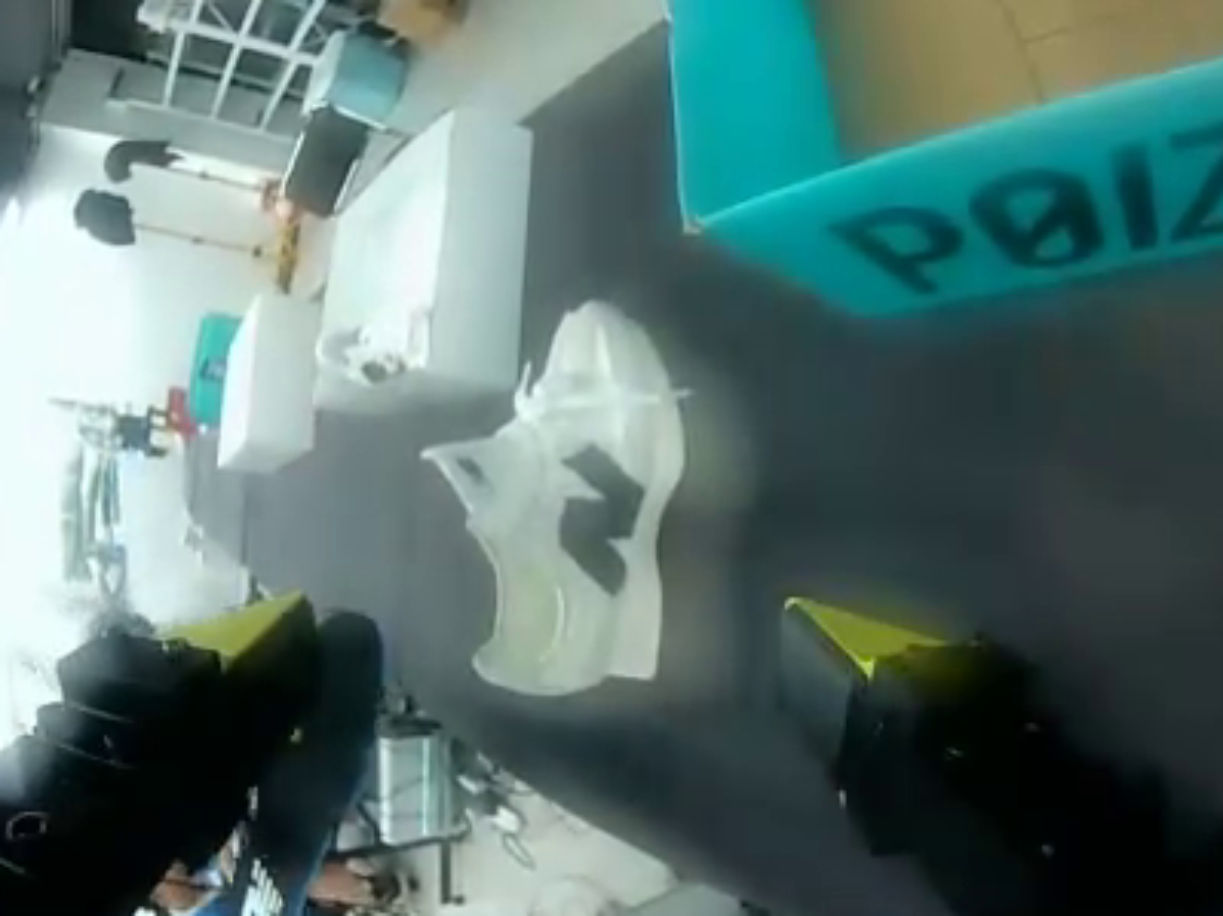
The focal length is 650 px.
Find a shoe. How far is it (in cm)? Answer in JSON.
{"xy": [571, 494], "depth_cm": 41.8}
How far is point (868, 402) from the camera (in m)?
0.337
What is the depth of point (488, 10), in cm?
274.1
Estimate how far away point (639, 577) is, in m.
0.434
